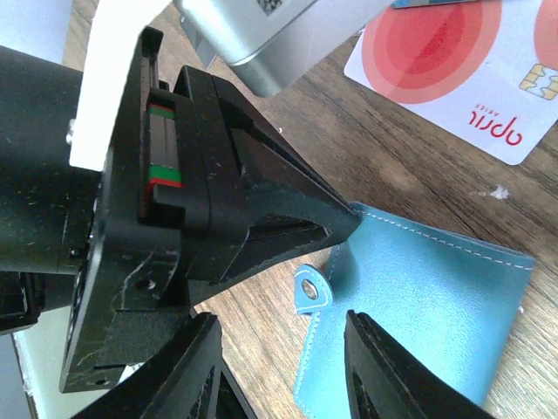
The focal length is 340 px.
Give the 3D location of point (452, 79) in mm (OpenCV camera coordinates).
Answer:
(68, -51, 131)

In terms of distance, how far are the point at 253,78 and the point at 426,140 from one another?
10.3 centimetres

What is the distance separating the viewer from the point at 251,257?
0.13 meters

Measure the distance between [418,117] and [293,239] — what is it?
73 mm

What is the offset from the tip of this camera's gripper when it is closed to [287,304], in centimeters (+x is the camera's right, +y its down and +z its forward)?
(0.4, 2.0, 10.2)

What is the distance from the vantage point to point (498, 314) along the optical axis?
11.2 centimetres

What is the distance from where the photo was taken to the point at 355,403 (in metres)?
0.09

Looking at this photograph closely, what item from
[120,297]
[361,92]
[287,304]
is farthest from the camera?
[287,304]

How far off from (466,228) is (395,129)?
0.165ft

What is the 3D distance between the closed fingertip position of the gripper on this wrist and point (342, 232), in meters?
0.06

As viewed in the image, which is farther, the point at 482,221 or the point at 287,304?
the point at 287,304

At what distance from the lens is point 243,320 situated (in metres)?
0.22

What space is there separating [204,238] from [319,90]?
0.13 metres

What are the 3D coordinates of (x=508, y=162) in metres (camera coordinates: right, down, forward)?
(0.083, -0.017, 0.121)

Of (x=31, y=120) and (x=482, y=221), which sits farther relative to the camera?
(x=482, y=221)

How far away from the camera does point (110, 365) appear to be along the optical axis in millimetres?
82

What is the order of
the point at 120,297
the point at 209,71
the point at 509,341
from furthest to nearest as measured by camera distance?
the point at 209,71, the point at 509,341, the point at 120,297

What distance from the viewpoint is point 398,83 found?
145 mm

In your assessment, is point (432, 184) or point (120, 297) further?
point (432, 184)

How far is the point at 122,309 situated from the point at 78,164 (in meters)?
0.03

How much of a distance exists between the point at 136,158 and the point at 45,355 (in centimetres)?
64.8

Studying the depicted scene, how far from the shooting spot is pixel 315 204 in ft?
0.37

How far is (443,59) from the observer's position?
13.3 cm

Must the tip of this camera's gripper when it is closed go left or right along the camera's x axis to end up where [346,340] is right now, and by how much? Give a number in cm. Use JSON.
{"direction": "right", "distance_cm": 1.9}

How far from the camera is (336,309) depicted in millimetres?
152

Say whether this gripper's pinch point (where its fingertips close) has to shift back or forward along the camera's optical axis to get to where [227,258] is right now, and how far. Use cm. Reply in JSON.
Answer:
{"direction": "back", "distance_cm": 2.2}

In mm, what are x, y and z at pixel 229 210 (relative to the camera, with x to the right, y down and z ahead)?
(-10, 0, 68)
